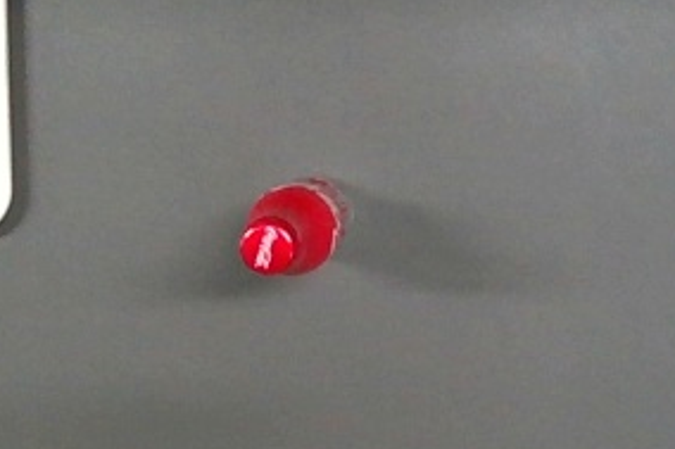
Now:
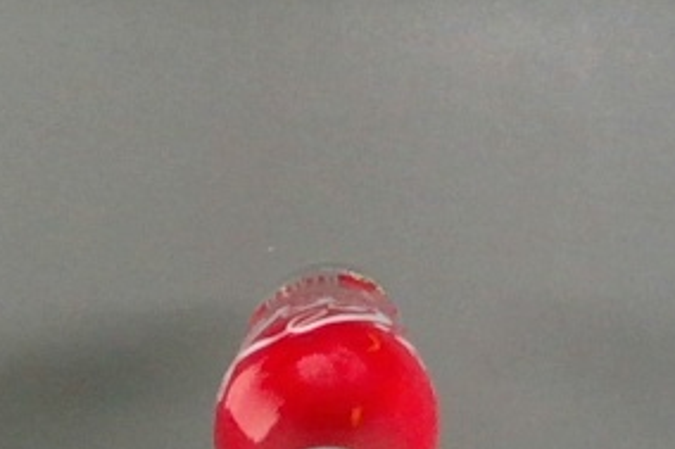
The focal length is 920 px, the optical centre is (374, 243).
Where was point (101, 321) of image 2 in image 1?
[178, 285]
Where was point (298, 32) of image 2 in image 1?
[335, 43]
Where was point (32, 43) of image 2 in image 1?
[122, 60]
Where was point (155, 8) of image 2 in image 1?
[218, 28]
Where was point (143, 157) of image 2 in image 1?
[210, 150]
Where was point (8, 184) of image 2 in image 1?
[104, 173]
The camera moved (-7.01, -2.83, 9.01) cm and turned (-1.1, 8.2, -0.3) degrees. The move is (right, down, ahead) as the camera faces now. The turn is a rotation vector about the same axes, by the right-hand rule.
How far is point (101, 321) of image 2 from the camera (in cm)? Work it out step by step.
Match in image 1: (178, 285)
Lens distortion: small
With the camera's turn undone = (178, 285) rotated by (1.1, -8.2, 0.3) degrees = (35, 267)
Disparity in x = 35 - 101 = -66 px
Pixels from centre = 35 - 374 = -339 px
Depth = (focal length * move right - pixels from centre * move ahead) / disparity = (920 * (-7.01) - (-339) * 9.01) / (-66) = (-6449.2 - (-3054.39)) / (-66) = -3394.81 / (-66) = 51.4 cm
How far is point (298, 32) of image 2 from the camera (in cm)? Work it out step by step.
Match in image 1: (335, 43)
Lens distortion: small
With the camera's turn undone = (335, 43) rotated by (1.1, -8.2, 0.3) degrees = (202, 20)
Disparity in x = 202 - 298 = -96 px
Pixels from centre = 202 - 374 = -172 px
Depth = (focal length * move right - pixels from centre * move ahead) / disparity = (920 * (-7.01) - (-172) * 9.01) / (-96) = (-6449.2 - (-1549.72)) / (-96) = -4899.48 / (-96) = 51.0 cm
